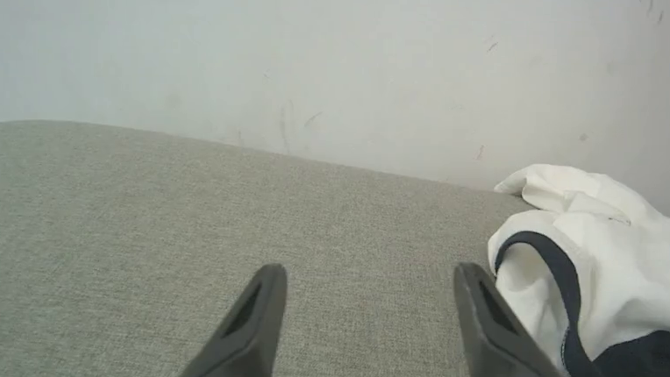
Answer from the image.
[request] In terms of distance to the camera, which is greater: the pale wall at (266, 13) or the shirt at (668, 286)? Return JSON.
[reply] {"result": "pale wall"}
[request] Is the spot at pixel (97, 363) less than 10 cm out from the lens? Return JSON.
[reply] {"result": false}
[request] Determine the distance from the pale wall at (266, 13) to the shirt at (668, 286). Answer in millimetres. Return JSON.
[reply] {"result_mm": 483}
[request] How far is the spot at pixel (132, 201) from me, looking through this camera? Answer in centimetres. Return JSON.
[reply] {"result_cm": 32.4}
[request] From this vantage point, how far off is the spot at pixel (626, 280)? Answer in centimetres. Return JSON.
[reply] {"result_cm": 18.7}
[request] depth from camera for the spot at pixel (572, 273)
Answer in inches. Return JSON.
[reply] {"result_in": 7.6}
